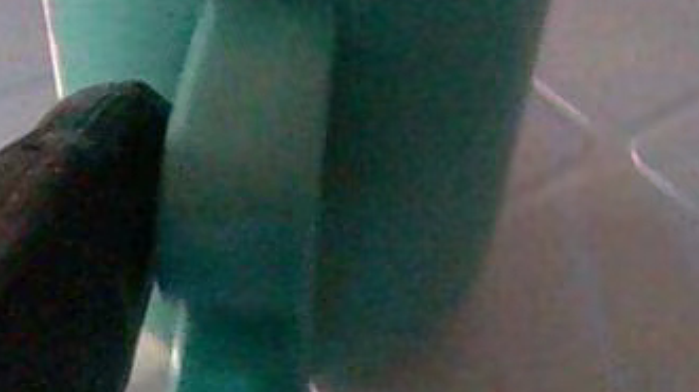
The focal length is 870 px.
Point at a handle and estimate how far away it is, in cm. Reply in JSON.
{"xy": [240, 206], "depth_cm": 7.3}
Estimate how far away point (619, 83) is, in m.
0.255
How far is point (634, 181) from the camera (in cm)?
21.4
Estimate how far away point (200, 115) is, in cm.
7.9
